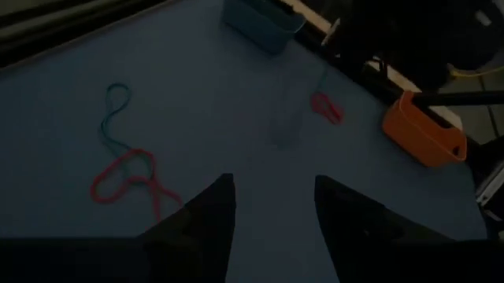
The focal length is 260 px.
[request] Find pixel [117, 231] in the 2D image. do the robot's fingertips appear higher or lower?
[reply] higher
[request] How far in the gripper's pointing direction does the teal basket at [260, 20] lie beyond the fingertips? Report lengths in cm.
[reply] around 40.7 cm
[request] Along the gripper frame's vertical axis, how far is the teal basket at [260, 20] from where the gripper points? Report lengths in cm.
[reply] up by 10.9 cm
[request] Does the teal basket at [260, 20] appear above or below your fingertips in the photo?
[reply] above
